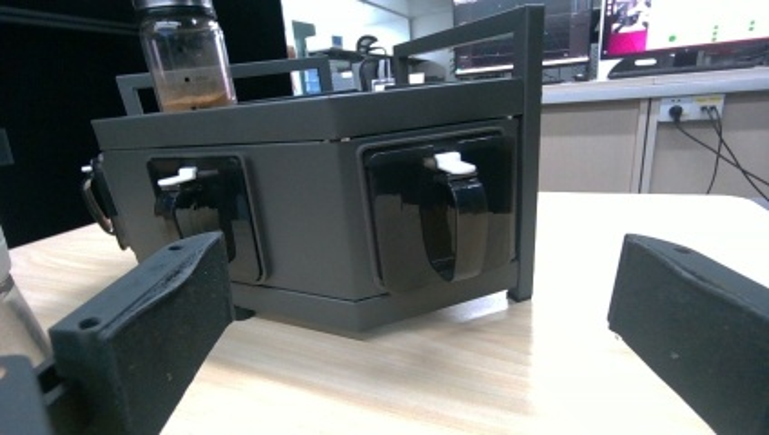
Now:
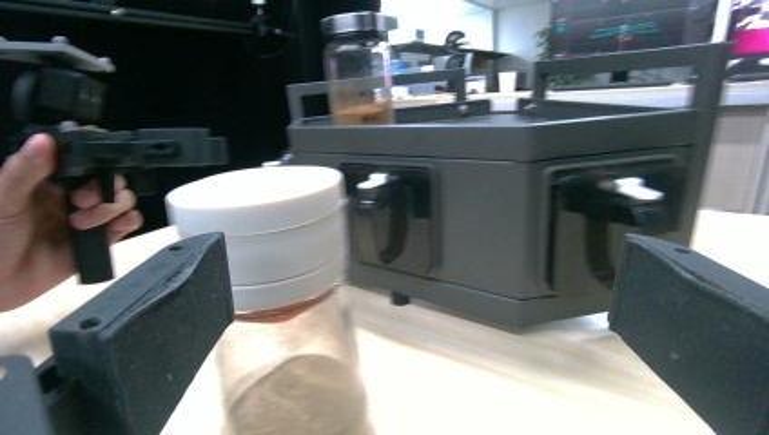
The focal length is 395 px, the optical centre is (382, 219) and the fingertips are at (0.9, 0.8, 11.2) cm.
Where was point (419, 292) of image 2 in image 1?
[256, 303]
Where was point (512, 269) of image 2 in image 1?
[342, 264]
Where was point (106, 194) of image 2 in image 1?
out of view
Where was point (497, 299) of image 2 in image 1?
[334, 303]
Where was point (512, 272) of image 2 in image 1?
[343, 270]
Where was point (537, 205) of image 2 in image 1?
[355, 190]
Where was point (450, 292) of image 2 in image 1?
[286, 300]
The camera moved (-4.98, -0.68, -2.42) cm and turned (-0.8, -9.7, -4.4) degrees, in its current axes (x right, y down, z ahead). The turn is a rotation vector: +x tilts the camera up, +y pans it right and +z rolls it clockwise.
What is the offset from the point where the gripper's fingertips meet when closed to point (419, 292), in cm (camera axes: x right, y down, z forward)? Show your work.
Same point in image 1: (256, 303)
Lens distortion: small
Without the rotation = (256, 303) rotated by (0.8, 9.7, 4.4) degrees = (321, 287)
Disparity in x = 321 - 419 = -98 px
Pixels from centre = 321 - 382 = -61 px
Depth = (focal length · move right - pixels from centre · move ahead) / disparity = (395 · (-4.98) - (-61) · (-2.42)) / (-98) = (-1967.1 - 147.62) / (-98) = -2114.72 / (-98) = 21.6 cm
Right of the camera = (x - centre x) · depth / focal length = (419 - 382) · 21.6 / 395 = 2.0 cm
Down from the camera = (y - centre y) · depth / focal length = (292 - 219) · 21.6 / 395 = 4.0 cm
From the fingertips = (right, down, depth) - fingertips = (2.0, 4.0, 21.6) - (0.9, 0.8, 11.2) = (1.1, 3.2, 10.4) cm
Would closing now pinch that exact spot? no
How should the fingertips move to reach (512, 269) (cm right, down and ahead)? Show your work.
Same point in image 1: (342, 264)
Lens distortion: small
Without the rotation = (342, 264) rotated by (0.8, 9.7, 4.4) degrees = (406, 258)
Disparity in x = 406 - 512 = -106 px
Pixels from centre = 406 - 382 = 24 px
Depth = (focal length · move right - pixels from centre · move ahead) / disparity = (395 · (-4.98) - 24 · (-2.42)) / (-106) = (-1967.1 - (-58.08)) / (-106) = -1909.02 / (-106) = 18.0 cm
Right of the camera = (x - centre x) · depth / focal length = (512 - 382) · 18.0 / 395 = 5.9 cm
Down from the camera = (y - centre y) · depth / focal length = (269 - 219) · 18.0 / 395 = 2.3 cm
From the fingertips = (right, down, depth) - fingertips = (5.9, 2.3, 18.0) - (0.9, 0.8, 11.2) = (5.0, 1.5, 6.8) cm
Would closing now pinch that exact spot? no
